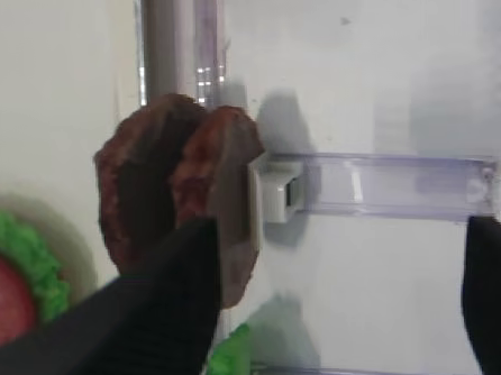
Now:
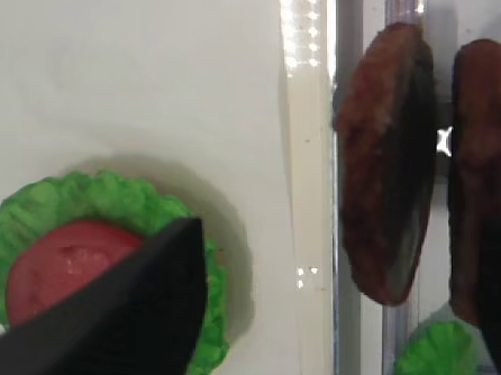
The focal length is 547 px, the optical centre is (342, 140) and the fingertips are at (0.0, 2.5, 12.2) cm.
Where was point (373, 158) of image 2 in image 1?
[111, 180]
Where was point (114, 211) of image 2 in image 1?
out of view
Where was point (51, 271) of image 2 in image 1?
out of view
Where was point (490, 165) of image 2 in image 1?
[184, 185]
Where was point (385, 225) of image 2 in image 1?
[130, 229]
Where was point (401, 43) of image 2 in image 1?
[156, 106]
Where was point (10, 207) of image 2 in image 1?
out of view
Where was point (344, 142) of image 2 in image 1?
[97, 170]
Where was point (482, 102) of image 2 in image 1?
[193, 146]
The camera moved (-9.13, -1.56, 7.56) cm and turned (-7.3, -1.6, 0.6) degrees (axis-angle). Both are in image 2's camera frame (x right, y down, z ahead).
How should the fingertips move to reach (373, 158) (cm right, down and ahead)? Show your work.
Match in image 1: (111, 180)
Lens distortion: small
Corrected for the turn = (111, 180) rotated by (7.3, 1.6, -0.6) degrees = (129, 112)
Disparity in x = 129 - 373 = -244 px
Pixels from centre = 129 - 342 = -213 px
Depth = (focal length * move right - pixels from centre * move ahead) / disparity = (547 * (-9.13) - (-213) * 7.56) / (-244) = (-4994.11 - (-1610.28)) / (-244) = -3383.83 / (-244) = 13.9 cm
Right of the camera = (x - centre x) * depth / focal length = (373 - 342) * 13.9 / 547 = 0.8 cm
Down from the camera = (y - centre y) * depth / focal length = (158 - 140) * 13.9 / 547 = 0.5 cm
From the fingertips = (right, down, depth) - fingertips = (0.8, 0.5, 13.9) - (0.0, 2.5, 12.2) = (0.8, -2.0, 1.7) cm
Between the fingers? no
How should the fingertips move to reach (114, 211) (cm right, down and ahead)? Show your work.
Match in image 1: out of view, so can't triangulate
Depth by eye ≈ 23.9 cm
Right of the camera = (x - centre x) * depth / focal length = (114 - 342) * 23.9 / 547 = -10.0 cm
Down from the camera = (y - centre y) * depth / focal length = (211 - 140) * 23.9 / 547 = 3.1 cm
From the fingertips = (right, down, depth) - fingertips = (-10.0, 3.1, 23.9) - (0.0, 2.5, 12.2) = (-10.0, 0.6, 11.7) cm
Between the fingers? no
